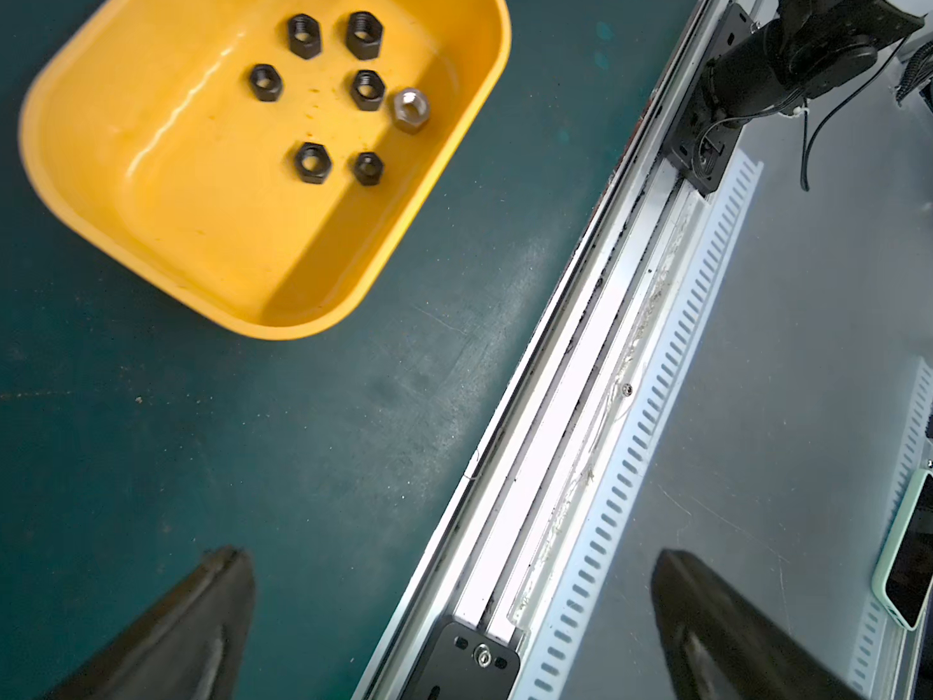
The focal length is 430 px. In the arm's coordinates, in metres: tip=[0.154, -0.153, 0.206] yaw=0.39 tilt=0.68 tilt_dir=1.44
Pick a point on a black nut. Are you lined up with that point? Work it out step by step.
Black nut: at (364, 32)
Where the gripper would land if it went straight down: (342, 449)
Offset right in the picture: about 0.008 m
Offset up in the picture: about 0.259 m
Picture right, in the arm's axes = (cos(yaw), sin(yaw)) = (cos(0.39), sin(0.39)) = (0.925, 0.380)
Picture up, in the arm's axes = (-sin(yaw), cos(yaw)) = (-0.380, 0.925)
Move = offset right * picture right + offset up * picture up = 0.008 * (0.925, 0.380) + 0.259 * (-0.380, 0.925) = (-0.091, 0.243) m
Target = tip + move = (0.154, -0.153) + (-0.091, 0.243) = (0.063, 0.090) m
Length of the move = sqrt((-0.091)^2 + 0.243^2) = 0.259 m
Lined up (within 0.02 m)? 0.259 >= 0.02, so no
